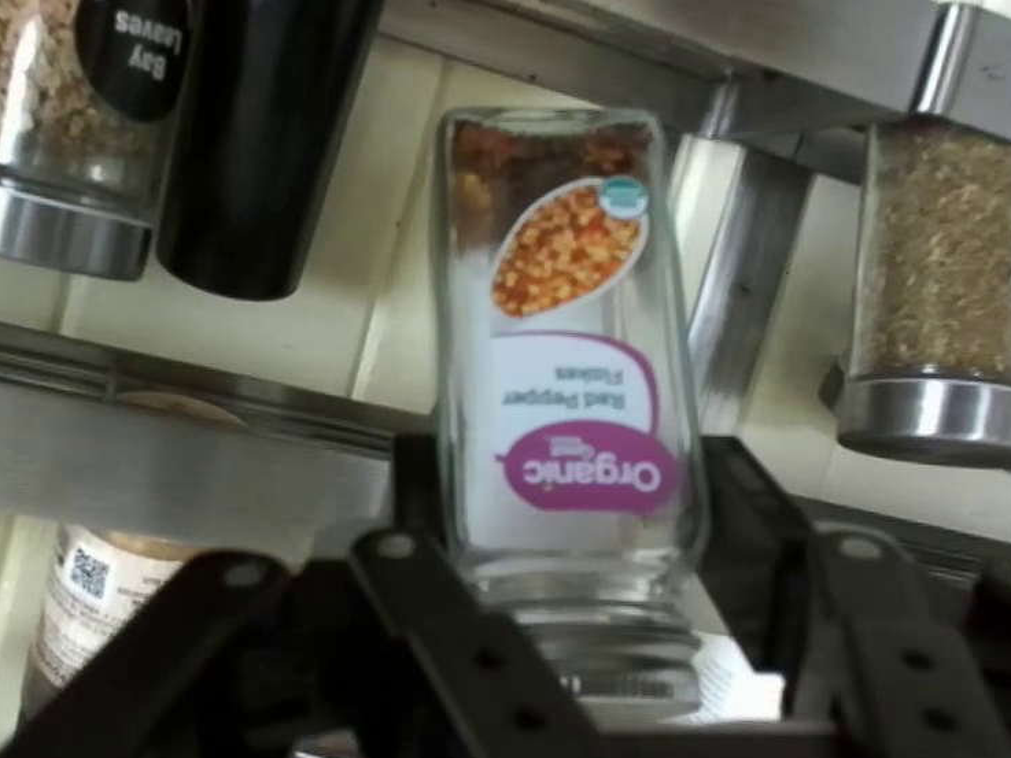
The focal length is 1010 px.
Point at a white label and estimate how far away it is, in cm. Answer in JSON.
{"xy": [552, 372], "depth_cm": 15.6}
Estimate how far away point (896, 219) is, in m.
0.24
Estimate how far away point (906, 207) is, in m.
0.24
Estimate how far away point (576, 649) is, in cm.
14.8
